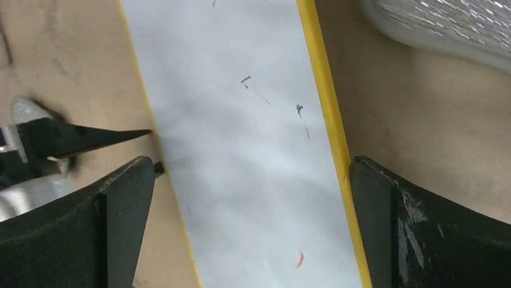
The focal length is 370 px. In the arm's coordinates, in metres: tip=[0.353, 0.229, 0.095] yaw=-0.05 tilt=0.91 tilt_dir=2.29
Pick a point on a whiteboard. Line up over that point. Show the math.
Whiteboard: pixel (209, 4)
Where the gripper would land: (305, 166)
Error right in the picture ≈ -0.065 m
Error up in the picture ≈ 0.079 m
Picture right, in the arm's axes = (cos(yaw), sin(yaw)) = (cos(-0.05), sin(-0.05)) = (0.999, -0.050)
Picture up, in the arm's axes = (-sin(yaw), cos(yaw)) = (0.050, 0.999)
Move = error right * picture right + error up * picture up = -0.065 * (0.999, -0.050) + 0.079 * (0.050, 0.999) = (-0.061, 0.082) m
New position = tip + move = (0.353, 0.229) + (-0.061, 0.082) = (0.292, 0.311) m
Length of the move = sqrt((-0.061)^2 + 0.082^2) = 0.102 m
Lined up before moving (within 0.02 m)? 0.102 >= 0.02, so no
